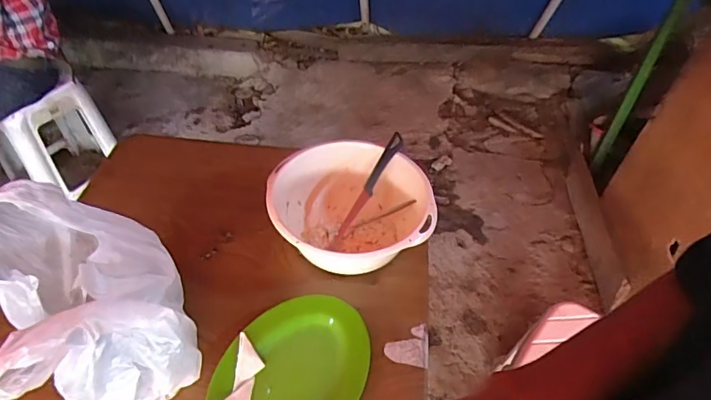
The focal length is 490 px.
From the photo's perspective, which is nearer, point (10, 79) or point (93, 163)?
point (10, 79)

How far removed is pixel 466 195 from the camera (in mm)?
1973

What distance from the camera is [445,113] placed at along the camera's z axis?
92.11 inches

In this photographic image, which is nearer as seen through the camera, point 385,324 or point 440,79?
point 385,324

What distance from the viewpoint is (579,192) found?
1927 millimetres

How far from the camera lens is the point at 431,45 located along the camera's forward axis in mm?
2514

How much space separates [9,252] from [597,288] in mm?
1645

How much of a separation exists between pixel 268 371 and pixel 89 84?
7.809 feet

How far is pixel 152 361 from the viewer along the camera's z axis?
56.4 cm

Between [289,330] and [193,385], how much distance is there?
138mm

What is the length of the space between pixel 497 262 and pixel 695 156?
28.18 inches

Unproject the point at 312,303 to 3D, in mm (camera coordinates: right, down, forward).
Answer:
(-62, 148, 701)

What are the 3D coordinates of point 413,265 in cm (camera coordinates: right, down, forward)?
(9.3, 10.6, 78.9)

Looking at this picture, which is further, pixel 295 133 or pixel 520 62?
pixel 520 62

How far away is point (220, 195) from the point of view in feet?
2.755

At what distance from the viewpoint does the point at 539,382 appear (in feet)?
1.000

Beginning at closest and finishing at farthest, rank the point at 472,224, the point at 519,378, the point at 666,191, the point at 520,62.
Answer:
the point at 519,378, the point at 666,191, the point at 472,224, the point at 520,62

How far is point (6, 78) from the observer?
1.450 metres

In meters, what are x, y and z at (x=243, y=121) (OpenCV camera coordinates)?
(-0.523, -0.367, 2.300)

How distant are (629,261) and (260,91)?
1.761 metres

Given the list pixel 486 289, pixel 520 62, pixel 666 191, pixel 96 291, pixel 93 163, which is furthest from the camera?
pixel 520 62

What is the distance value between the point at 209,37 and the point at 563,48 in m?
1.787

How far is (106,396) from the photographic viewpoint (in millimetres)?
561
